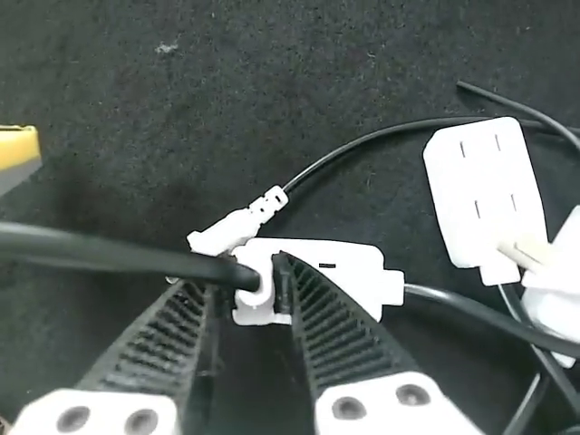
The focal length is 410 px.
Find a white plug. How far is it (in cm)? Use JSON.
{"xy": [480, 172], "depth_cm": 14.2}
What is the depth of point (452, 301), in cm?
14.8
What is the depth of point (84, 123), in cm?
18.5
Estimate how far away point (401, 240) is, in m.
0.161
